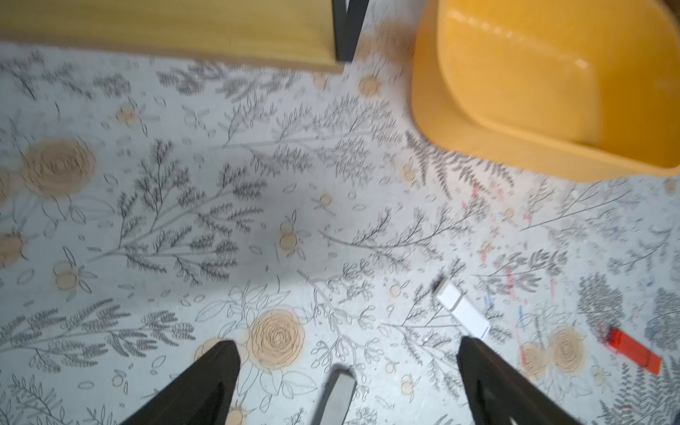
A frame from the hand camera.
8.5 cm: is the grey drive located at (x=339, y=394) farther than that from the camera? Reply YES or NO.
YES

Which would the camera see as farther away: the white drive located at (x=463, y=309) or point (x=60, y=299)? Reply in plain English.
The white drive located at (x=463, y=309) is deeper.

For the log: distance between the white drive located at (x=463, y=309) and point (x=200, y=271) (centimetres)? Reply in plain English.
Straight line: 20.7 cm.

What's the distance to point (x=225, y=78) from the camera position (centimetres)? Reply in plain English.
It's about 18.3 cm away.

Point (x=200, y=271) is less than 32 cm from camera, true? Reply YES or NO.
YES

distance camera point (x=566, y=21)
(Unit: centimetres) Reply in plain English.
22.8 cm.

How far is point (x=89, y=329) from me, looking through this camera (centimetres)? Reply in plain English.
14.7 cm.

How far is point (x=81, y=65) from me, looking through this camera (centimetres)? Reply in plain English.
Close to 16.3 cm.

